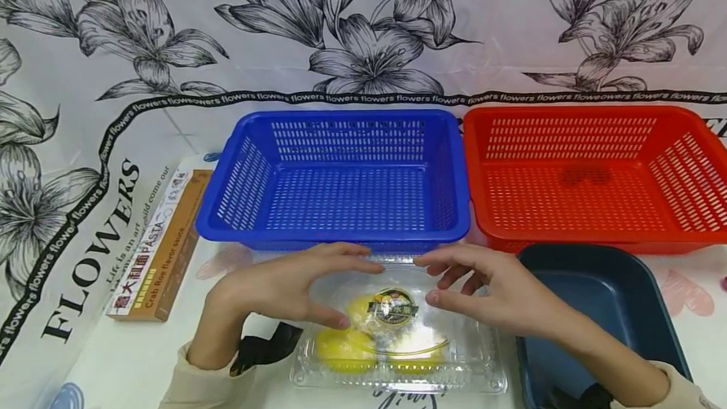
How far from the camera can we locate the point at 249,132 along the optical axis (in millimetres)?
622

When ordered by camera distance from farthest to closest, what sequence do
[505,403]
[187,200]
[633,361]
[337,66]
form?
1. [187,200]
2. [337,66]
3. [505,403]
4. [633,361]

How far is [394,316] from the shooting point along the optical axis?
0.409 m

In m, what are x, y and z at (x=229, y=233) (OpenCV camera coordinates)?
(-0.183, 0.045, 0.532)

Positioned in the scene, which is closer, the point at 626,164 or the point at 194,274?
the point at 194,274

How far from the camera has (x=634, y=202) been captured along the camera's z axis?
580 millimetres

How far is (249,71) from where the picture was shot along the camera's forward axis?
566 millimetres

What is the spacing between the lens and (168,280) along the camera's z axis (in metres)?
0.527

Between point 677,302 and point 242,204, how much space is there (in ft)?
2.019

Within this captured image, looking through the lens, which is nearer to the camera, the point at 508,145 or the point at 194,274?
the point at 194,274

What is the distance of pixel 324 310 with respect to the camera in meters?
0.383

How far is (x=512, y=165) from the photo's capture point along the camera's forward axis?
64.7 cm

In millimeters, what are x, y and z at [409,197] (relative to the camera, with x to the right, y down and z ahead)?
(75, -13, 618)

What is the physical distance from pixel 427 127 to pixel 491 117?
102 mm

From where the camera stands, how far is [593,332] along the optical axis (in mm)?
299

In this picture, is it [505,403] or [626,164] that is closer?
[505,403]

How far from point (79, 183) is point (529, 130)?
64.8cm

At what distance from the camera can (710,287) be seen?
48.5 centimetres

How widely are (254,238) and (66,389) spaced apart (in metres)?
0.293

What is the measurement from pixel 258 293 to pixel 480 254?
207mm

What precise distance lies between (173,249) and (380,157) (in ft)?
1.178

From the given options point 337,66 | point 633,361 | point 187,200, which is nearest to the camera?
point 633,361

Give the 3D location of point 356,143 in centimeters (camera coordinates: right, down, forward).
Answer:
(-1.2, -11.4, 65.1)
